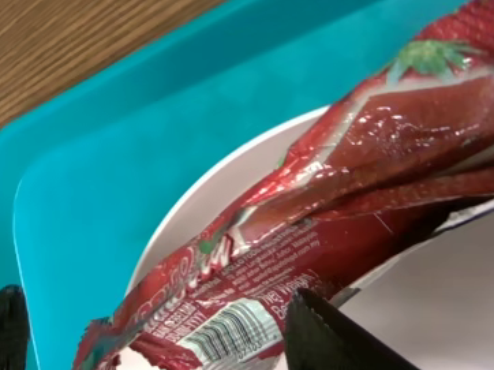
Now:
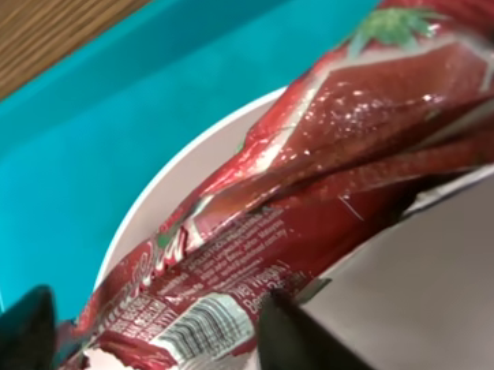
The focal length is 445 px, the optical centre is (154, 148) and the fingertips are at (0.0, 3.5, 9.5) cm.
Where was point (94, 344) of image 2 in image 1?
[135, 342]
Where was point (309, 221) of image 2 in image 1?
[341, 234]
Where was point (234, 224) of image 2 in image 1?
[278, 235]
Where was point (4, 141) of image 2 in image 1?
[37, 145]
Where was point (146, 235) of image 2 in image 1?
[182, 242]
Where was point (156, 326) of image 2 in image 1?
[184, 328]
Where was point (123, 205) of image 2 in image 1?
[155, 214]
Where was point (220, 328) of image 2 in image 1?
[247, 332]
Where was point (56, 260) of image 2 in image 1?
[84, 263]
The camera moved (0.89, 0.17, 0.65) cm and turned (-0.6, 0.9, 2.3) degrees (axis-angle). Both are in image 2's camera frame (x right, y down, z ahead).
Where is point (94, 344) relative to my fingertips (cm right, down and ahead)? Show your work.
In image 1: (135, 342)
Lens distortion: small
With the camera's turn undone = (135, 342) rotated by (0.6, -0.9, -2.3) degrees = (136, 337)
Disparity in x = 136 − 94 = 42 px
Pixels from centre = 136 − 154 = -18 px
Depth = (focal length × move right − pixels from centre × move ahead) / disparity = (445 × 0.89 − (-18) × 0.65) / 42 = (396.05 − (-11.7)) / 42 = 407.75 / 42 = 9.7 cm
Right of the camera = (x − centre x) × depth / focal length = (94 − 154) × 9.7 / 445 = -1.3 cm
Down from the camera = (y − centre y) × depth / focal length = (344 − 148) × 9.7 / 445 = 4.3 cm
Offset = (right, down, depth) − fingertips = (-1.3, 4.3, 9.7) − (0.0, 3.5, 9.5) = (-1.3, 0.8, 0.2) cm
If I closed now, would that point be between the fingertips? yes
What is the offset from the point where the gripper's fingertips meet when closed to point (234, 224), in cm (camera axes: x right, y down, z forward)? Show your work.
In image 1: (278, 235)
Lens distortion: small
With the camera's turn undone = (278, 235) rotated by (0.6, -0.9, -2.3) degrees = (274, 225)
Disparity in x = 274 − 234 = 40 px
Pixels from centre = 274 − 154 = 120 px
Depth = (focal length × move right − pixels from centre × move ahead) / disparity = (445 × 0.89 − 120 × 0.65) / 40 = (396.05 − 78) / 40 = 318.05 / 40 = 8.0 cm
Right of the camera = (x − centre x) × depth / focal length = (234 − 154) × 8.0 / 445 = 1.4 cm
Down from the camera = (y − centre y) × depth / focal length = (224 − 148) × 8.0 / 445 = 1.4 cm
Offset = (right, down, depth) − fingertips = (1.4, 1.4, 8.0) − (0.0, 3.5, 9.5) = (1.4, -2.1, -1.5) cm
If I closed now, would that point be between the fingertips? no
